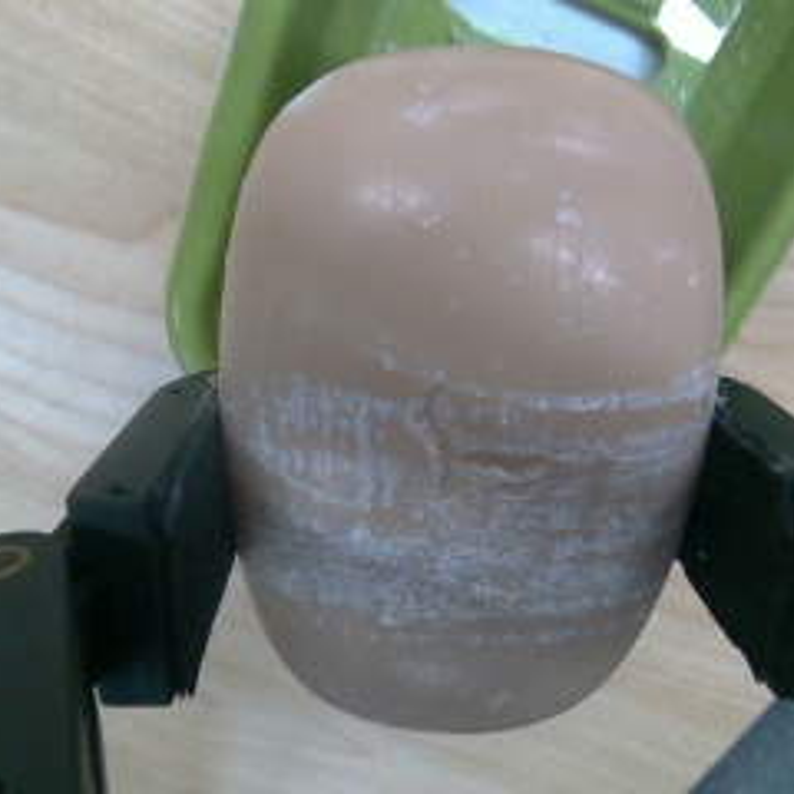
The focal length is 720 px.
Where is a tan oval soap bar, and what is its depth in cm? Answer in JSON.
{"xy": [471, 322], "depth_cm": 6.7}
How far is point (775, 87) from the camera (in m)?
0.123
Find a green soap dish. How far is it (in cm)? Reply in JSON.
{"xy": [772, 71], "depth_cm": 12.4}
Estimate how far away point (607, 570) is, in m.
0.080
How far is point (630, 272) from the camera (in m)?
0.068
